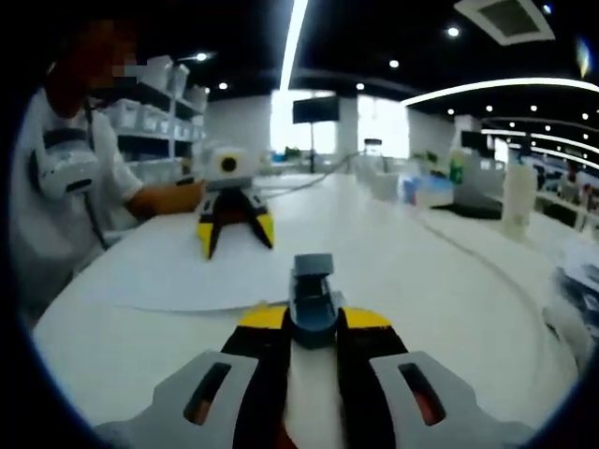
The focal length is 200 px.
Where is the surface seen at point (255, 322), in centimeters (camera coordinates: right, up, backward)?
(-2.7, -5.0, -8.4)

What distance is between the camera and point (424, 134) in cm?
450.0

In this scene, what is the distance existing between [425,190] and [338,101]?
2086 mm

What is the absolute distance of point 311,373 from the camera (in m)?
0.083

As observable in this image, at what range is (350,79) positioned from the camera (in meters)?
3.485

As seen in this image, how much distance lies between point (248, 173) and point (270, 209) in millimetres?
126

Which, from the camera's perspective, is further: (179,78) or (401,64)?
(401,64)

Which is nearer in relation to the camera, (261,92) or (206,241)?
(206,241)

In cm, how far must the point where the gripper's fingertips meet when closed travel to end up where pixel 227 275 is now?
10.4

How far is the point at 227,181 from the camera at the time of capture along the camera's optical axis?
0.280 m

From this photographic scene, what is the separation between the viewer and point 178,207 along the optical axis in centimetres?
38.0

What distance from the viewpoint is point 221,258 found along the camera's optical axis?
20.6 centimetres

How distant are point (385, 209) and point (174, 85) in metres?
2.872

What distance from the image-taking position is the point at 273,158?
124.37 inches

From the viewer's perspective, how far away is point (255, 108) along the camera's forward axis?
13.163ft

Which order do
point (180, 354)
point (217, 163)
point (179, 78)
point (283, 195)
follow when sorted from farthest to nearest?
point (179, 78)
point (283, 195)
point (217, 163)
point (180, 354)

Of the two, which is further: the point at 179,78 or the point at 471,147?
the point at 471,147

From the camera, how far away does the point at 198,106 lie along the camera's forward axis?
2697mm

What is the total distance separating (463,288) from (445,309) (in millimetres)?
40

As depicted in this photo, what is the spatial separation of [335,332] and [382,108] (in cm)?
537.9

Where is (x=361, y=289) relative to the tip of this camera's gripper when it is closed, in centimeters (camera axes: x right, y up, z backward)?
(3.1, -0.5, -2.9)

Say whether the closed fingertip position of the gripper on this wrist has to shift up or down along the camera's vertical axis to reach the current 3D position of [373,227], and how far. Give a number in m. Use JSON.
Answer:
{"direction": "up", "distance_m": 0.040}

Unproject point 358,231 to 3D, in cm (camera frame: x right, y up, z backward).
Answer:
(6.8, -1.9, -28.1)

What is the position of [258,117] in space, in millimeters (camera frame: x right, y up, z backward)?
(-1219, 2330, -4074)

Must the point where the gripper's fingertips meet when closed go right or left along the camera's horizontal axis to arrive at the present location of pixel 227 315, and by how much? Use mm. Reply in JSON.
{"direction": "left", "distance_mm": 73}

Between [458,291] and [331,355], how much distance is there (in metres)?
0.127

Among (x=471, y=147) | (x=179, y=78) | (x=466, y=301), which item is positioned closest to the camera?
(x=466, y=301)
